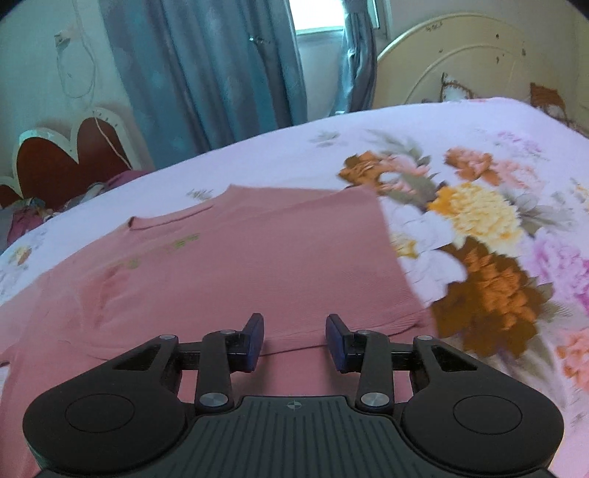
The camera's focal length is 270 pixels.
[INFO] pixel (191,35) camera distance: 88 cm
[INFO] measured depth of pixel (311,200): 32 cm
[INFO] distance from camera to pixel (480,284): 20 cm
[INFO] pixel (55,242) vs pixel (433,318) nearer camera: pixel (433,318)
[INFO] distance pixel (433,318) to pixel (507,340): 7 cm
